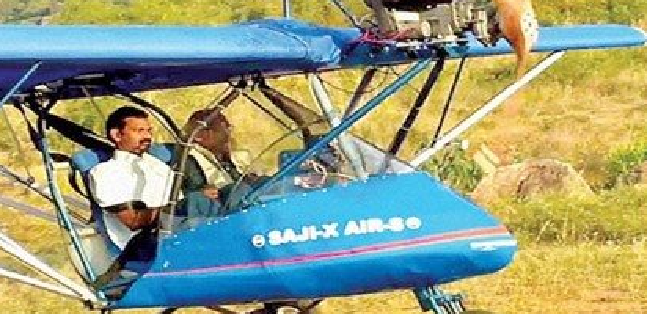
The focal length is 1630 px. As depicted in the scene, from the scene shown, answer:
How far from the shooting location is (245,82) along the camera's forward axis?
26.3 feet

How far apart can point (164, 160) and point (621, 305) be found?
342 centimetres

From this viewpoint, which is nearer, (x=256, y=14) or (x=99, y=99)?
(x=99, y=99)

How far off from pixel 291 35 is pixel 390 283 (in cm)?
130

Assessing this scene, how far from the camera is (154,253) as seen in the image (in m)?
8.06

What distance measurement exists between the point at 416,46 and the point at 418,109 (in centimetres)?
32

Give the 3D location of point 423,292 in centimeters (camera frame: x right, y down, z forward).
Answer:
(48, 66, 784)

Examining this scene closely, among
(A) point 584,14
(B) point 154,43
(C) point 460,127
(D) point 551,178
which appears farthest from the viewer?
(A) point 584,14

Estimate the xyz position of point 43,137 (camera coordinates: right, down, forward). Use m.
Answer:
(-1.43, -0.10, 8.30)

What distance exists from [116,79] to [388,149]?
1.49 m

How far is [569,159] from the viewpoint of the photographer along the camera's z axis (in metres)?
22.1

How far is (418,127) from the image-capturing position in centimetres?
2542

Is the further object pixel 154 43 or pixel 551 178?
pixel 551 178

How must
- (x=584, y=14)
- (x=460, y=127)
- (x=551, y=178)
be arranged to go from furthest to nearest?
(x=584, y=14)
(x=551, y=178)
(x=460, y=127)

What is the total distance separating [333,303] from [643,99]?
17.9m

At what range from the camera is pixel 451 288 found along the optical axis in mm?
11388

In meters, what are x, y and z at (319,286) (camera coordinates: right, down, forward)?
(-0.02, 0.60, 7.57)

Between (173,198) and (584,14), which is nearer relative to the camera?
(173,198)

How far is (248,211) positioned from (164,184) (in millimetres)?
581

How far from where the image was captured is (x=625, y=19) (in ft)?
126

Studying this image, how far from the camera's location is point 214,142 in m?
8.15

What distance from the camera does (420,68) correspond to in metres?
7.61

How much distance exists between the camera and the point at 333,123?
7.78 metres
